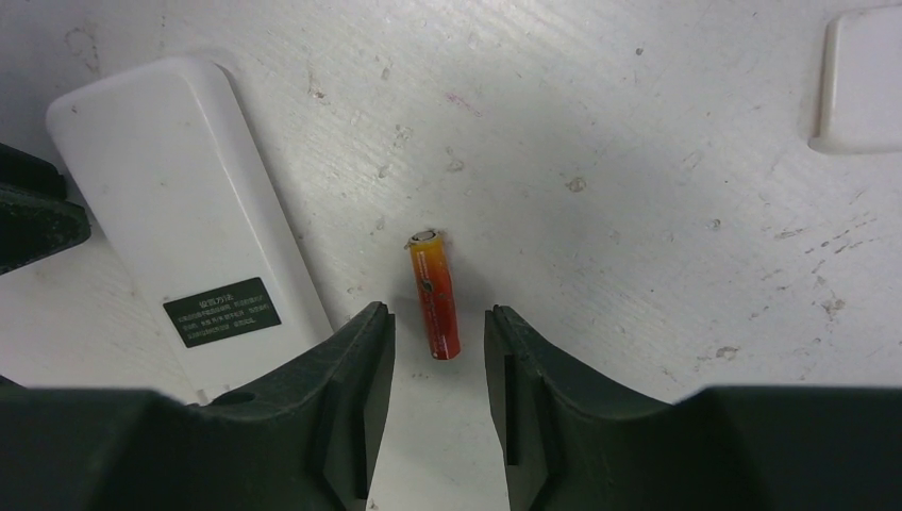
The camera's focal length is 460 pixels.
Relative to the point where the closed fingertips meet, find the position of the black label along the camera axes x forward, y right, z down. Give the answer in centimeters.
(-0.4, -6.6, 0.0)

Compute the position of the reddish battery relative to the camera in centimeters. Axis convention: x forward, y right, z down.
(14.2, -0.6, -0.2)

